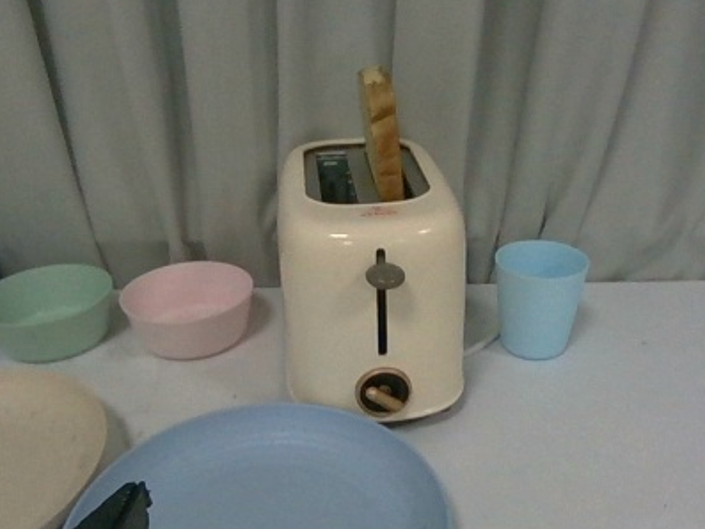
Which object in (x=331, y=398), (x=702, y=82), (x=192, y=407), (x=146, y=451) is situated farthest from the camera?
(x=702, y=82)

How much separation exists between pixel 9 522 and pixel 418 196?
34.7cm

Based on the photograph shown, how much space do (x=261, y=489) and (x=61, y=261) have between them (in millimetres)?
372

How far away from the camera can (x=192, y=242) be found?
0.691 metres

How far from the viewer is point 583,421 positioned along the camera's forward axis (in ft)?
1.709

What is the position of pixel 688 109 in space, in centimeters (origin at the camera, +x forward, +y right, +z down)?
(62.5, 29.1, -13.4)

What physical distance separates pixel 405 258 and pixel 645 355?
0.893 feet

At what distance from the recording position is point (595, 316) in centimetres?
66.0

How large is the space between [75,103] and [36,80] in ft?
0.115

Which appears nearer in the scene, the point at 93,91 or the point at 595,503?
the point at 595,503

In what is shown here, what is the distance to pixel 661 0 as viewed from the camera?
0.575 m

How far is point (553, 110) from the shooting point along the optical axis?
0.614 m

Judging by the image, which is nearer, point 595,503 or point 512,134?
point 595,503

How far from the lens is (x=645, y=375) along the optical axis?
57.3 centimetres

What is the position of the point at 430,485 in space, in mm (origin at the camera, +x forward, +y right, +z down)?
(428, 48, 137)

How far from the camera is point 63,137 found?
645 mm

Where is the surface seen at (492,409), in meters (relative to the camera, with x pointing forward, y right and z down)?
(0.537, 0.108, 0.112)

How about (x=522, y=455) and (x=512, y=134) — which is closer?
(x=522, y=455)

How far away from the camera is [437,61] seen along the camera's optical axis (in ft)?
1.947

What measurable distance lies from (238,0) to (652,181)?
393mm

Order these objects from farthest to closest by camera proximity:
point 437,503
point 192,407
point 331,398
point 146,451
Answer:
point 192,407 → point 331,398 → point 146,451 → point 437,503

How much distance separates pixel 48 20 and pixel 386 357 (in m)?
0.395

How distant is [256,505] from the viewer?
0.440m
